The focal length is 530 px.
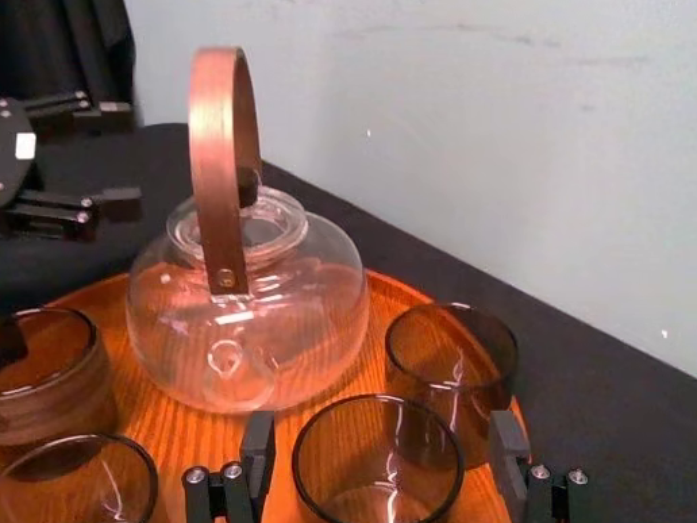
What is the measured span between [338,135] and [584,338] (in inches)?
12.07

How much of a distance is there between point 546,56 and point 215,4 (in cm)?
44.6

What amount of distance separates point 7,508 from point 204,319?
108mm

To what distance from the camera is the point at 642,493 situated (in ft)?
0.828

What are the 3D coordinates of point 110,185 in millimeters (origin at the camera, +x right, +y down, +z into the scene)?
(-265, -84, 597)

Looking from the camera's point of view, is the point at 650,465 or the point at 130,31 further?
the point at 130,31

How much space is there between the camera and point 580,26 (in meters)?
0.317

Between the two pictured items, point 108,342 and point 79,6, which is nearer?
point 108,342

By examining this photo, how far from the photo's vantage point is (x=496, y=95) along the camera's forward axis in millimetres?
378

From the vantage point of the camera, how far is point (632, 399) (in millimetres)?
306

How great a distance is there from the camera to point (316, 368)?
0.287m

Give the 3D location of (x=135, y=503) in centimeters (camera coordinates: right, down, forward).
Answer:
(-9.1, 10.3, 22.7)

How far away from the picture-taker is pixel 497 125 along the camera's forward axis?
38.5cm

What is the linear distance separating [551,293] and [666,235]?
3.85 inches

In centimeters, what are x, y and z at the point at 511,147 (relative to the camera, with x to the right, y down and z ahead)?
(11.8, -8.2, 38.3)

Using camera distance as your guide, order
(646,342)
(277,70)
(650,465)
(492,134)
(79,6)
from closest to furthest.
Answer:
(650,465), (646,342), (492,134), (277,70), (79,6)

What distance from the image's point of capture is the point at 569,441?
282 millimetres

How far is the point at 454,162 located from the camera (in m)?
0.429

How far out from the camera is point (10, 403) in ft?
0.775

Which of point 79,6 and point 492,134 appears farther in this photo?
point 79,6

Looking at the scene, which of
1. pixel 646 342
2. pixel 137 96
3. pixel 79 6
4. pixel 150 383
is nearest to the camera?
pixel 150 383

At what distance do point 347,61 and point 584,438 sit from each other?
0.372m

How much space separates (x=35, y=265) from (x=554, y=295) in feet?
1.384
